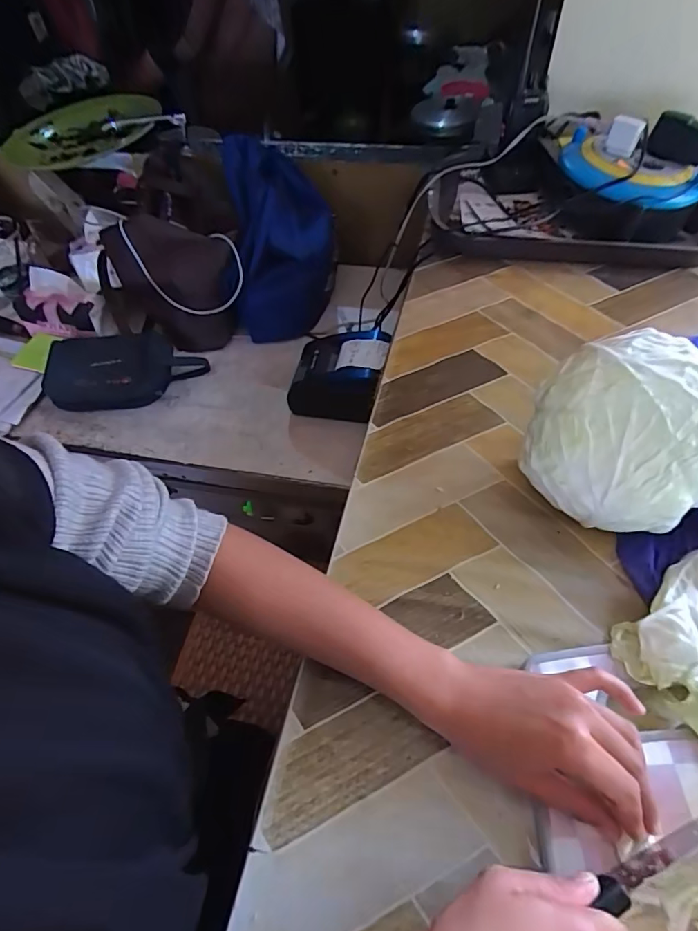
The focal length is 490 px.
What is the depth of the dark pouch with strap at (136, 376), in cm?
76.1
